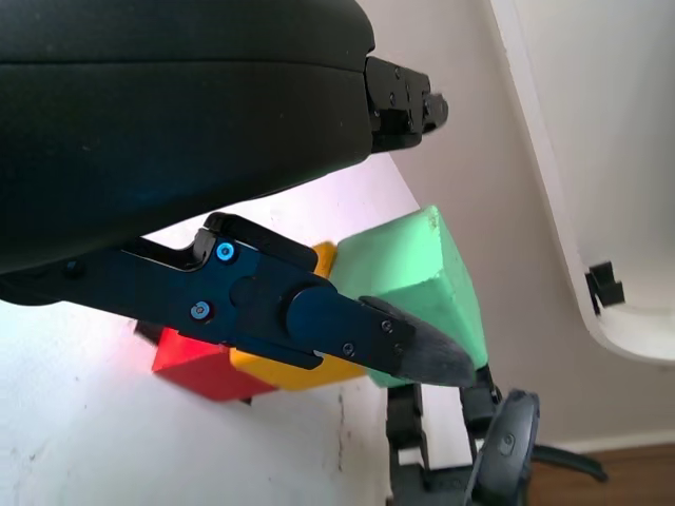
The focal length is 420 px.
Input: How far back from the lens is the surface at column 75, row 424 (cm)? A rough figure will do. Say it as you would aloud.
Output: Sixteen centimetres
